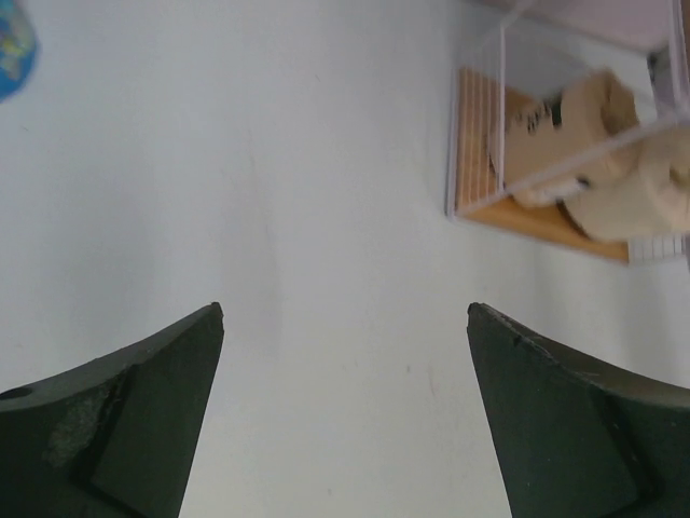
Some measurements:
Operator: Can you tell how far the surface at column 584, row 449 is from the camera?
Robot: 7.7 centimeters.
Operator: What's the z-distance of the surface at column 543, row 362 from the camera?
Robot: 9.2 centimeters.
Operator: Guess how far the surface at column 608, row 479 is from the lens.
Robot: 7.0 centimeters.
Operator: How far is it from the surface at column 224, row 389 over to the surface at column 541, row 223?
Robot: 40.4 centimeters.
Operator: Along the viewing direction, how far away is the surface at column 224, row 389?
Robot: 34.6 centimeters.
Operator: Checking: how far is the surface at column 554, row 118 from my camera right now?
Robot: 41.6 centimeters.
